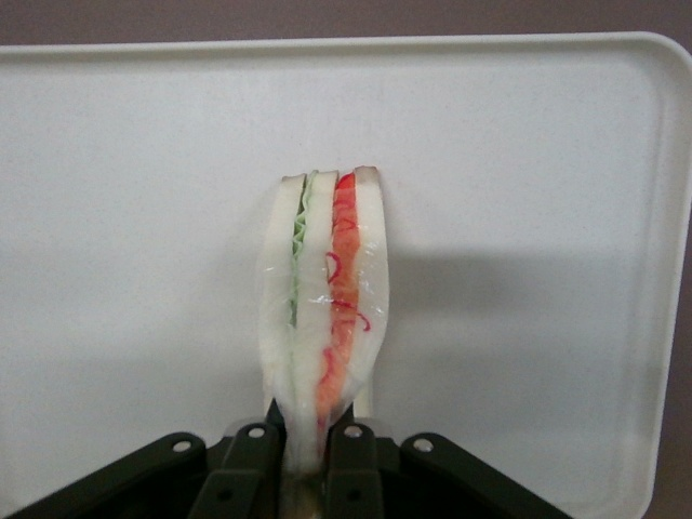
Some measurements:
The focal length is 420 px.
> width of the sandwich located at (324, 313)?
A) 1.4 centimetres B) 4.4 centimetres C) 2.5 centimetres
B) 4.4 centimetres
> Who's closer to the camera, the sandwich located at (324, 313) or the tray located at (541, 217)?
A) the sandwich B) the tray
A) the sandwich
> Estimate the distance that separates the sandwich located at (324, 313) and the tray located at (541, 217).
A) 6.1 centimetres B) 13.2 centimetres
B) 13.2 centimetres
